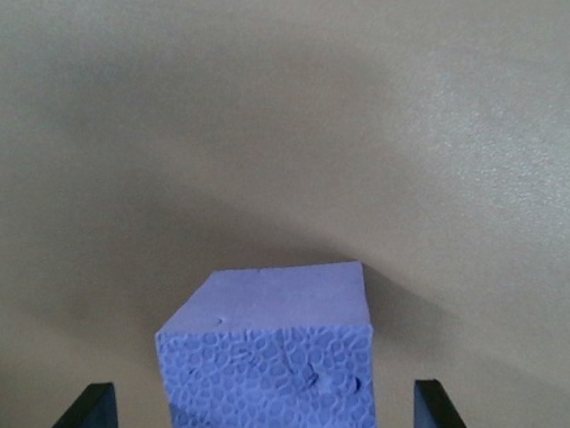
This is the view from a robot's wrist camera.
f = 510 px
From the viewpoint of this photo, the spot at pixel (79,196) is 7.9 in away.
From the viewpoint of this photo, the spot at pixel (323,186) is 7.4 in away.
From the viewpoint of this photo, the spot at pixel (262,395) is 5.4 in away.
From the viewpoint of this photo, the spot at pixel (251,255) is 7.7 in away.
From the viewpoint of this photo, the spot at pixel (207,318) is 5.9 in away.
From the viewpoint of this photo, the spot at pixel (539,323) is 7.3 in away.
